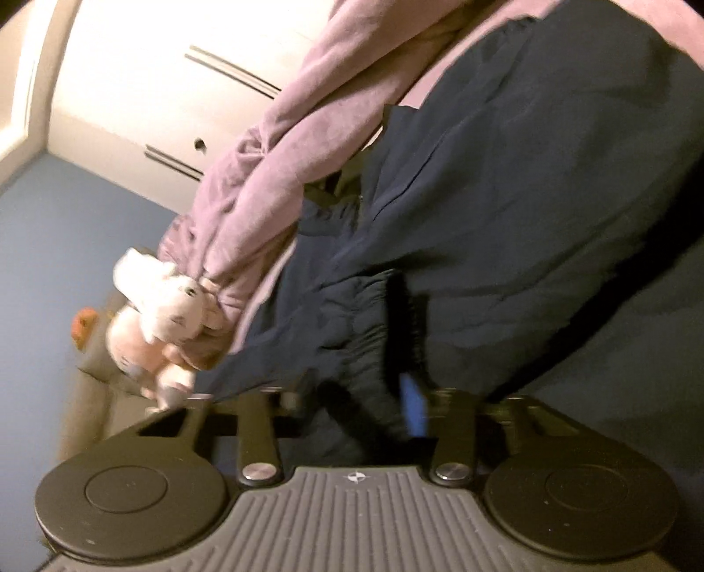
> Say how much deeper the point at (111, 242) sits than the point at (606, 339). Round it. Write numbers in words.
one hundred seventy-seven centimetres
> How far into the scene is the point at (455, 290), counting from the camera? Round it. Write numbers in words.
fifteen centimetres
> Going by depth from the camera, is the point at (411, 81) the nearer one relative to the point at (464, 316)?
no
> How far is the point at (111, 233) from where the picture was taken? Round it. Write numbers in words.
one hundred eighty-seven centimetres
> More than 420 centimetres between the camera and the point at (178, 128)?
no
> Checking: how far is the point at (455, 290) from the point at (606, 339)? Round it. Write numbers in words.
seven centimetres
